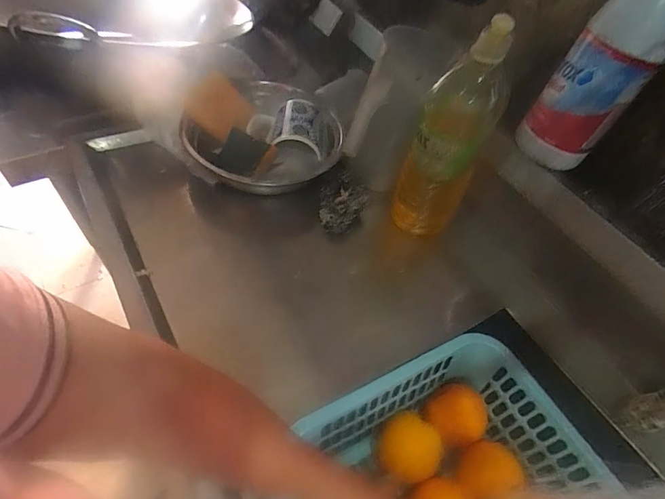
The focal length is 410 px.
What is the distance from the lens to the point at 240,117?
70.7cm

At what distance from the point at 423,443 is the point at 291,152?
44.0 cm

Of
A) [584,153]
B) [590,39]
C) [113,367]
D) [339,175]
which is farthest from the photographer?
[339,175]

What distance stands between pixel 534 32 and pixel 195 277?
628mm

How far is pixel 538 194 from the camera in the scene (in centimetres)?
53.3

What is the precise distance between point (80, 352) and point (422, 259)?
0.499m

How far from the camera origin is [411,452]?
1.610 ft

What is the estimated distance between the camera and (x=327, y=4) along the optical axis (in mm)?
815

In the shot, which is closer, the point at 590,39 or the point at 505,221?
the point at 590,39

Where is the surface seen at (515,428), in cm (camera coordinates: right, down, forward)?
(22.9, 22.4, 51.3)

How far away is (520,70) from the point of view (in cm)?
58.7

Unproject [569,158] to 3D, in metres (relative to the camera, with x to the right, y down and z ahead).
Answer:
(0.300, -0.115, 0.518)

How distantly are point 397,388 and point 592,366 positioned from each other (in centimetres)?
24.8

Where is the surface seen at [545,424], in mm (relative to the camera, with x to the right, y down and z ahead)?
(250, 205, 481)

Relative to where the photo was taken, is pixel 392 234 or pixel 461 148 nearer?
pixel 461 148

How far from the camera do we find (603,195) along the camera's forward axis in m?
0.554

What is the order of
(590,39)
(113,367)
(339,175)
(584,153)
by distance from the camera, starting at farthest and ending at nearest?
(339,175) → (584,153) → (590,39) → (113,367)

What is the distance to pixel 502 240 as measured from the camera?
0.578m

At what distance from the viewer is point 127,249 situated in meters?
0.518

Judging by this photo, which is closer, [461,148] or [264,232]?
[461,148]

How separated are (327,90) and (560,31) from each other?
1.201 feet

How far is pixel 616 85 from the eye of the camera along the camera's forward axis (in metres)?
0.441

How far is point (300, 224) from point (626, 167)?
0.459 m
